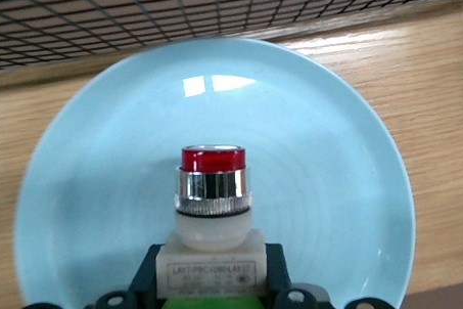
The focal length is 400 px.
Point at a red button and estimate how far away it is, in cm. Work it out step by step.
Position in the image: (207, 159)
Endpoints: (182, 159), (244, 159)
Size in pixels = 244 - 182 = 62 px
Physical size ~ 2.2 cm
Distance = focal length * physical size / size in pixels = 400 * 2.2 / 62 = 14.2 cm
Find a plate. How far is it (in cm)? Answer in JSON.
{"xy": [332, 196], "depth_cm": 20.2}
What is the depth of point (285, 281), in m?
0.129
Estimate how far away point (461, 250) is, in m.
0.213
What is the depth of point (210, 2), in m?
0.151
